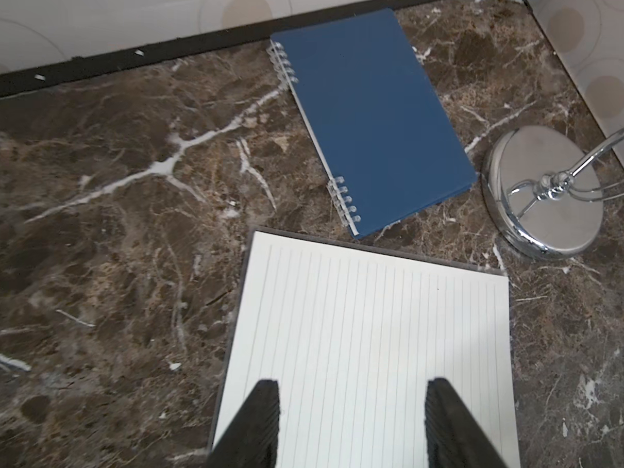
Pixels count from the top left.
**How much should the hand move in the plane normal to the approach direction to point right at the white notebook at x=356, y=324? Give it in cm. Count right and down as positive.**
[0.5, 13.9]

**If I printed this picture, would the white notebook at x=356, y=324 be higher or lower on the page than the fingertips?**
higher

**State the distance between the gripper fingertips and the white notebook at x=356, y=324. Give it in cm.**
21.5

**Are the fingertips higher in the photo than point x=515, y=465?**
yes

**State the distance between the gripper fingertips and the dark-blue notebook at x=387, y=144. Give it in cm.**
28.2

